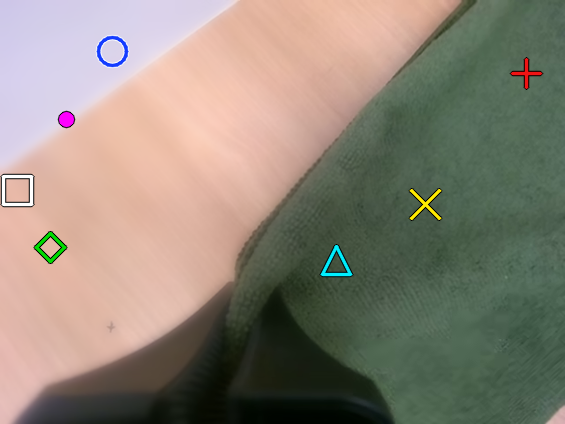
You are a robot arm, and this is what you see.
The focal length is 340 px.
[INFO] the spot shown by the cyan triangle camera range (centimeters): 18
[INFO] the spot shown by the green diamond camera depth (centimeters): 20
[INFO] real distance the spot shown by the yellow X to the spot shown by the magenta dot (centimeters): 22
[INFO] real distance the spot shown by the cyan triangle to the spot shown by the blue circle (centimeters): 19
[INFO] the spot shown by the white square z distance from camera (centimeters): 20
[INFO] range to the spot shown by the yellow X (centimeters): 19
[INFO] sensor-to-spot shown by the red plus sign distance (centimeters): 21
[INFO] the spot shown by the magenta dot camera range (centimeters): 21
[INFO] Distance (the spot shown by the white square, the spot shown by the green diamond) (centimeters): 4
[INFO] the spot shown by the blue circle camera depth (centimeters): 21
